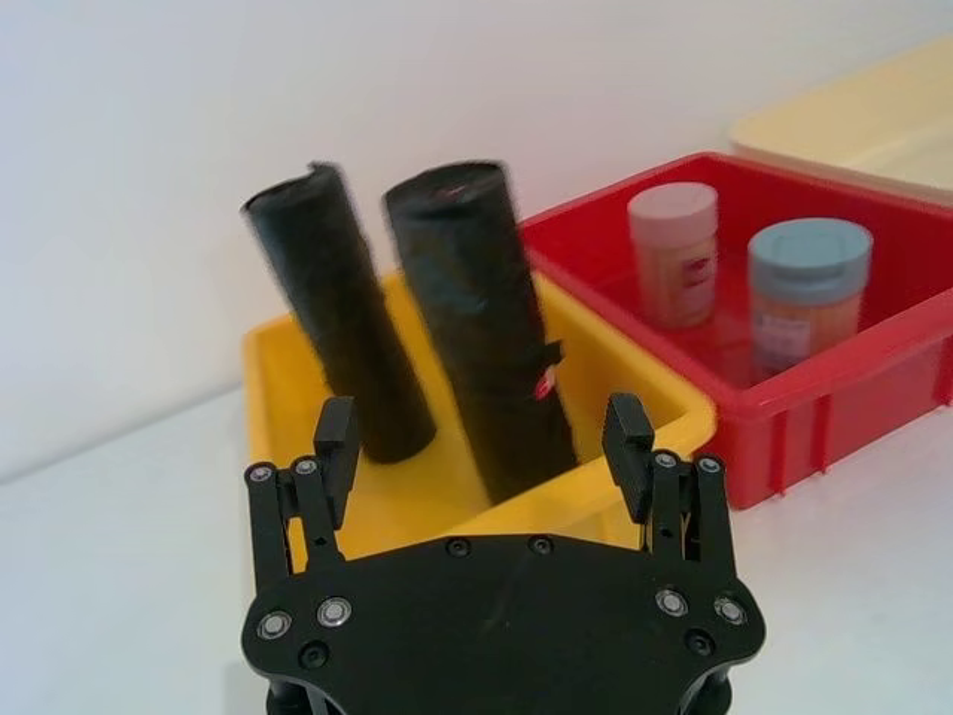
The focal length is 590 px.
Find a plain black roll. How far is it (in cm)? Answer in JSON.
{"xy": [334, 313], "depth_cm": 27.6}
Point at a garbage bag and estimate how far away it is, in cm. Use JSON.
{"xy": [478, 328], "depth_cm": 21.6}
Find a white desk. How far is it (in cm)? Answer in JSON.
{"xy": [121, 566], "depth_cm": 32.1}
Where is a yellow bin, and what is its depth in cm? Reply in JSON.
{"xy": [267, 401], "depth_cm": 32.0}
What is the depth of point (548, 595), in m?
0.11
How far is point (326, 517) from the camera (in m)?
0.14
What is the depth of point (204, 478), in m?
0.37
